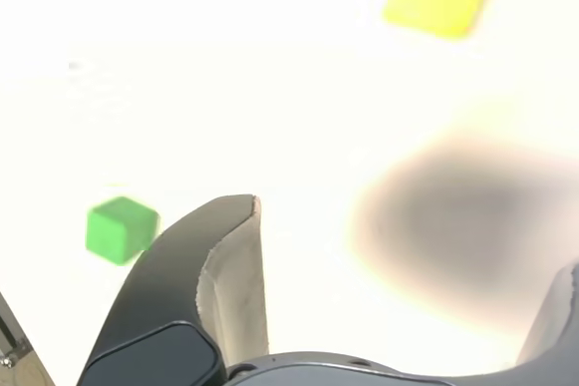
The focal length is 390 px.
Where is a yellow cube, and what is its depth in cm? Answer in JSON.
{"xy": [444, 15], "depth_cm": 18.8}
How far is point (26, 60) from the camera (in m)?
0.322
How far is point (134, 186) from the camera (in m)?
0.332
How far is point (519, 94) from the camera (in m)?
0.211
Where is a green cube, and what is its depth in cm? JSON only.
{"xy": [122, 224], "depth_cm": 30.5}
